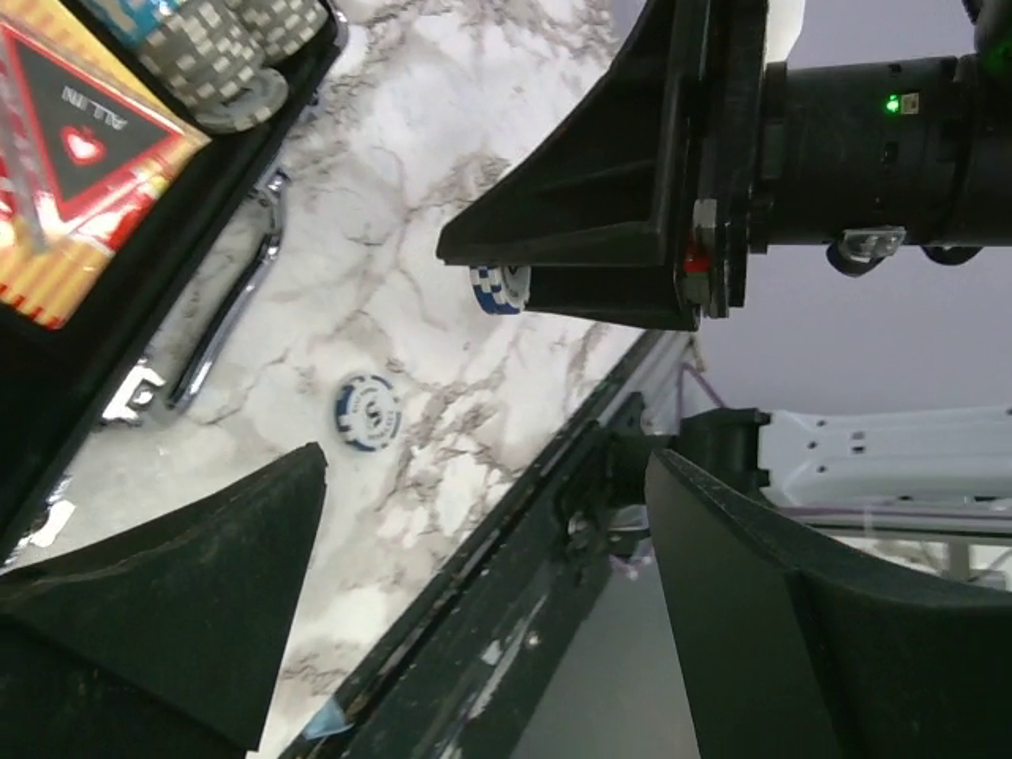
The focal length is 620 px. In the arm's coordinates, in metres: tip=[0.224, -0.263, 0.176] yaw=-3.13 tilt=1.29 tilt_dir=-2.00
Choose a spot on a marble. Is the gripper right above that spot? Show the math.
Marble: at (445, 90)
Going straight down, the gripper lands at: (155, 477)
Offset right in the picture ≈ 0.157 m
Offset up in the picture ≈ 0.256 m
Picture right, in the arm's axes = (cos(yaw), sin(yaw)) = (cos(-3.13), sin(-3.13)) = (-1.000, -0.012)
Picture up, in the arm's axes = (-sin(yaw), cos(yaw)) = (0.012, -1.000)
Move = offset right * picture right + offset up * picture up = 0.157 * (-1.000, -0.012) + 0.256 * (0.012, -1.000) = (-0.154, -0.258) m
Goal = tip + move = (0.224, -0.263) + (-0.154, -0.258) = (0.070, -0.521) m
Distance to move = sqrt((-0.154)^2 + (-0.258)^2) = 0.300 m
Lined up (within 0.02 m)? 0.300 >= 0.02, so no
